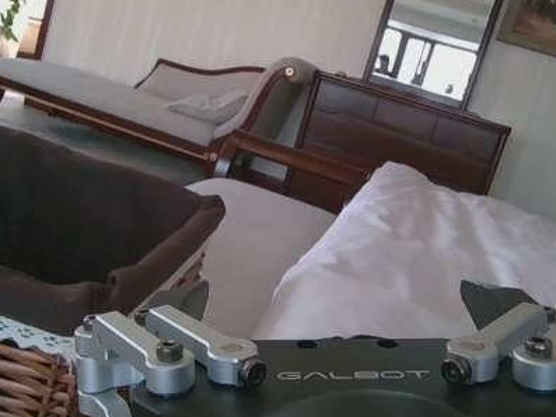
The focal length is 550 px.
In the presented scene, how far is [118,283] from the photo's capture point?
14.62 inches

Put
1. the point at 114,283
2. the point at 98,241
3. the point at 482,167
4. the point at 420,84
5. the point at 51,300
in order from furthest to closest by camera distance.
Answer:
the point at 420,84 > the point at 482,167 > the point at 98,241 > the point at 114,283 > the point at 51,300

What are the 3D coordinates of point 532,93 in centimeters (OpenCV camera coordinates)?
(158.8, -71.8, 330.9)

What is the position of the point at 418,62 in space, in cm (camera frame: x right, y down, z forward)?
(89.2, -93.2, 341.5)

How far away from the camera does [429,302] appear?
0.602m

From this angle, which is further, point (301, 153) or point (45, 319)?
point (301, 153)

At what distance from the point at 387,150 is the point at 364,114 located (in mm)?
243

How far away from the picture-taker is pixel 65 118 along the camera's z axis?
3.725 m

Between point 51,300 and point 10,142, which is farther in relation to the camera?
point 10,142

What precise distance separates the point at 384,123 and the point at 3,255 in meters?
2.640

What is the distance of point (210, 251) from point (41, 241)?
1.532 feet

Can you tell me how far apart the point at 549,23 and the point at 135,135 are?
2582 millimetres

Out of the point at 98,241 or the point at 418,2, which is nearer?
the point at 98,241

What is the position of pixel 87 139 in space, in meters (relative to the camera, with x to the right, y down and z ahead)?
(-1.218, -0.449, 3.577)

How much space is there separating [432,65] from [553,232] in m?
2.241

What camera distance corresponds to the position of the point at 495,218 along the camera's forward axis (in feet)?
4.199

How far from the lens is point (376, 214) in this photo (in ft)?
2.997

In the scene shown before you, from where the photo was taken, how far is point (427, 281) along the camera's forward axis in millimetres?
665

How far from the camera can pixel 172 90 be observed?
367.0 cm

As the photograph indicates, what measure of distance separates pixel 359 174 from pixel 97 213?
1.170m

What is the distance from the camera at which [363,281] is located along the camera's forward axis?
57.4 cm

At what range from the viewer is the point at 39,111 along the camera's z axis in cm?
394.3

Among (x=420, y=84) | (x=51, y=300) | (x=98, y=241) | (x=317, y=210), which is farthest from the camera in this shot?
(x=420, y=84)
